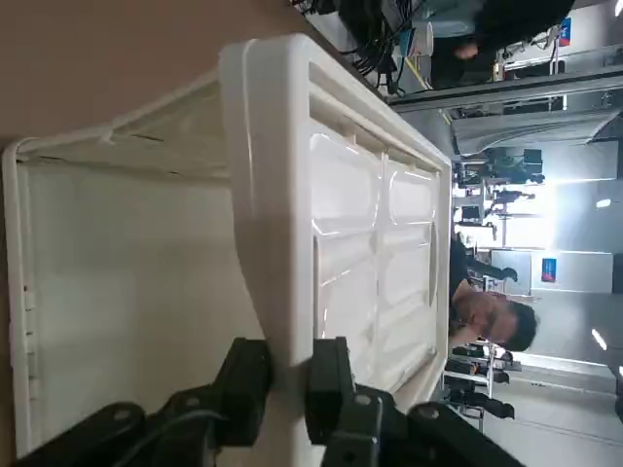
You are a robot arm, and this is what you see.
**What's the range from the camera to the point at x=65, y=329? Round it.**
11 in

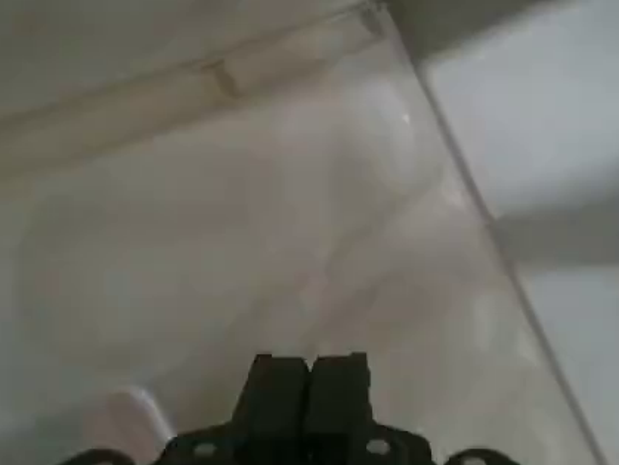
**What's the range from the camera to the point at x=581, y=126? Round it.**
8 in

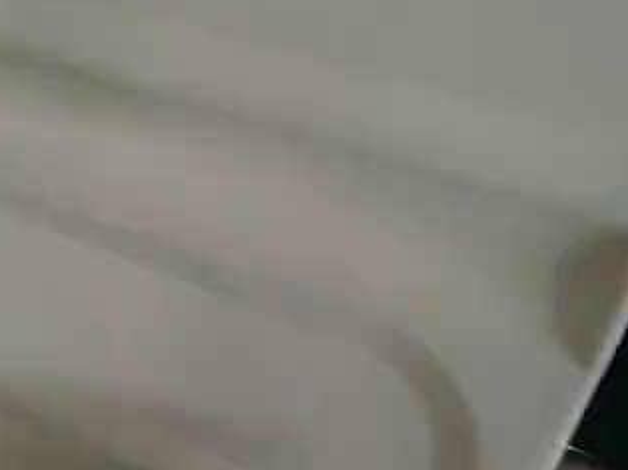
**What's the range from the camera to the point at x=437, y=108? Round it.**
5 in

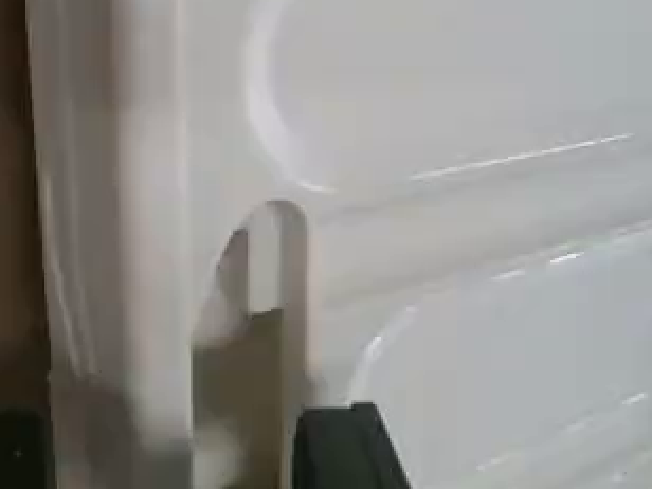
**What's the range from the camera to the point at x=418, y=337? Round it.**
8 in

